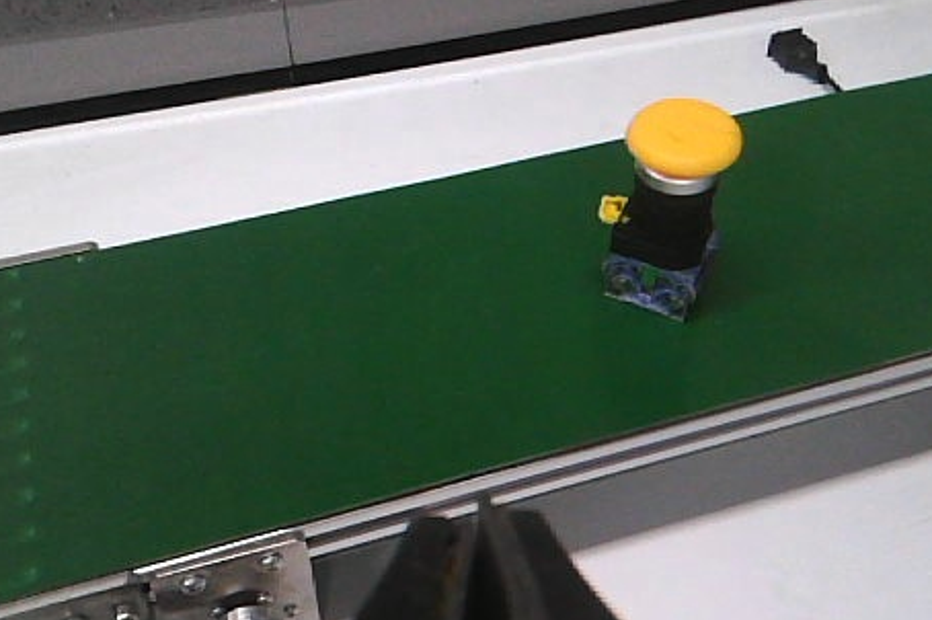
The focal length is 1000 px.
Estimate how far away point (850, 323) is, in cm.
37.6
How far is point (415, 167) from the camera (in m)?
0.541
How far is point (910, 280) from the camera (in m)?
0.390
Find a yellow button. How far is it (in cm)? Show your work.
Location: (684, 138)
Edges: (627, 138), (742, 138)
Size in pixels = 742 - 627 = 115 px
Physical size ~ 3.7 cm
Depth = focal length * physical size / size in pixels = 1000 * 3.7 / 115 = 32.2 cm
